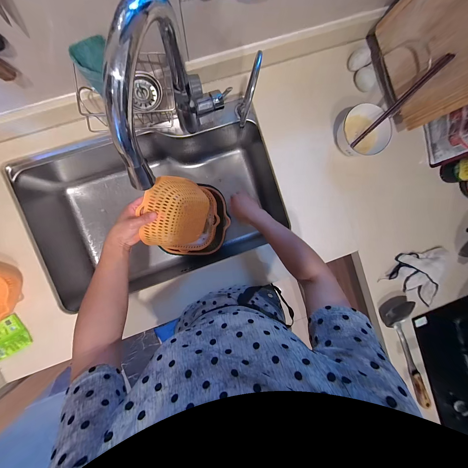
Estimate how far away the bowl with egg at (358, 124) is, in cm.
54.5
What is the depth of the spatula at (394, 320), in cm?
62.1
